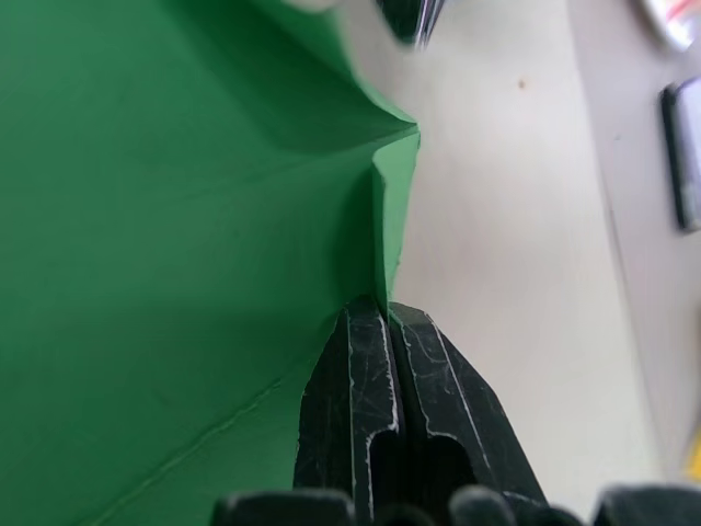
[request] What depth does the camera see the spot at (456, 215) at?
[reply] 6.2 inches
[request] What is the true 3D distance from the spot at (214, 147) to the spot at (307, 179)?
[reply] 0.9 inches
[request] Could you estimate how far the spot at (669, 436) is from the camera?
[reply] 9.6 inches
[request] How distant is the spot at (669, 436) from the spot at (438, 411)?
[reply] 10.3 inches
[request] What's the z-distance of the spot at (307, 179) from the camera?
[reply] 4.3 inches
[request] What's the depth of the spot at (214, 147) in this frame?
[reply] 3.9 inches
